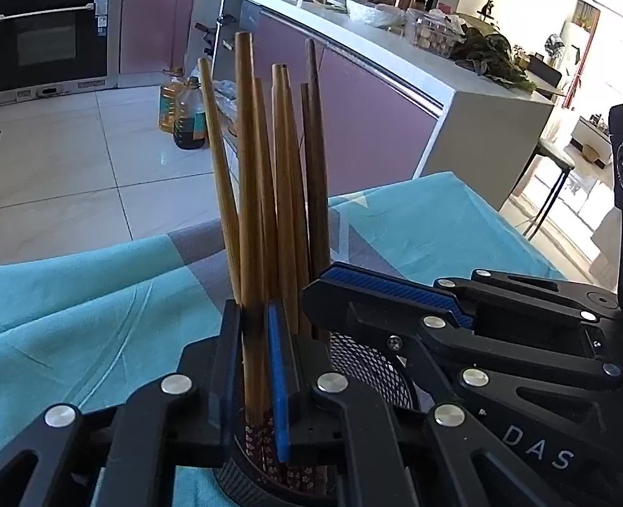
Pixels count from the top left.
Prompt: If you measured straight from point x=127, y=380 to point x=81, y=123 with a ruler, what would you get, in cm?
Response: 195 cm

Prompt: What's the camera depth reading for point x=36, y=97, in cm?
Response: 171 cm

Prompt: Answer this for the image: point x=169, y=409 closer to the camera than point x=160, y=14? Reply YES or NO.
Response: YES

Prompt: From the camera's viewpoint, is point x=156, y=65 closer in than point x=113, y=216? Reply YES or NO.
Response: NO

Prompt: Does point x=127, y=380 sit beyond the 45 cm mark from the camera? Reply YES or NO.
Response: NO

Prompt: Now find how far point x=113, y=216 is from point x=36, y=97. In cm, please.
Response: 127 cm

Prompt: Estimate depth: point x=81, y=123. In cm, please.
Response: 165 cm

Prompt: Any idea how far point x=160, y=14 is from point x=156, y=65, in cm?
Response: 35 cm

